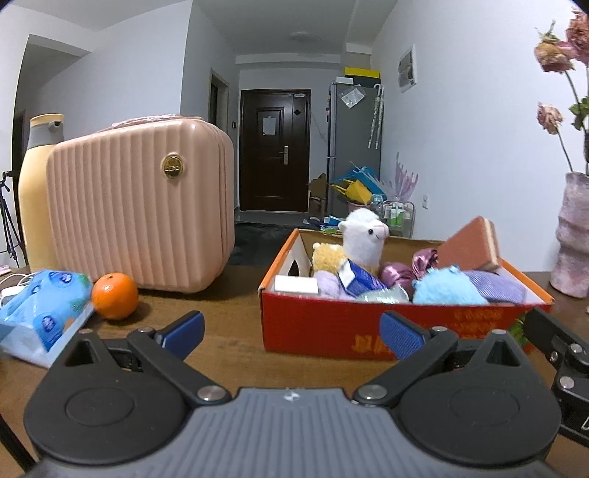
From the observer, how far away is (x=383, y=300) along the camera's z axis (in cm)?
25.9

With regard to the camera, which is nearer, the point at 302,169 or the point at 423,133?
the point at 423,133

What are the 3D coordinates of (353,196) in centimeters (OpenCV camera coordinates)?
(55.8, -45.3, 248.4)

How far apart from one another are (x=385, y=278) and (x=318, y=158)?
437.2 centimetres

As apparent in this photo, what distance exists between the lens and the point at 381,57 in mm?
2379

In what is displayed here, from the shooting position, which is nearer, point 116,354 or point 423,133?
point 116,354

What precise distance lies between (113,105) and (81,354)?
3138 millimetres

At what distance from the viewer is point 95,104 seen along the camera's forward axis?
2134 millimetres

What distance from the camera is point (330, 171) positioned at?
279.7 cm

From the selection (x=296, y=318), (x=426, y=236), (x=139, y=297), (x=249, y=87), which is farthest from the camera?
(x=249, y=87)

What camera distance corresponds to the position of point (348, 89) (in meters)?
2.509

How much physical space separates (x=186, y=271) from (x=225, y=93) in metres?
3.990

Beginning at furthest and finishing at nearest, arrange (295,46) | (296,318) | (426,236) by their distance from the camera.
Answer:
1. (295,46)
2. (426,236)
3. (296,318)

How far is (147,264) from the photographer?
0.334 m

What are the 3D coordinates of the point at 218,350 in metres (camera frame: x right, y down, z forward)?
(-0.077, 0.107, 0.260)

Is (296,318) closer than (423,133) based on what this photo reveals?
Yes

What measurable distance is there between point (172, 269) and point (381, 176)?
2.679m

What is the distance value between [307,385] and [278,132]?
4.591 m

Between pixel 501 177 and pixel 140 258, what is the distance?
1.211m

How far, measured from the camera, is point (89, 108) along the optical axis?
2143 mm

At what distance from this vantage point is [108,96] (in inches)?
83.32

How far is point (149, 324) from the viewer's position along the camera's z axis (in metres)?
0.290

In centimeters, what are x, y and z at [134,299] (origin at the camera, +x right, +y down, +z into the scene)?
(-19.7, 6.7, 29.7)
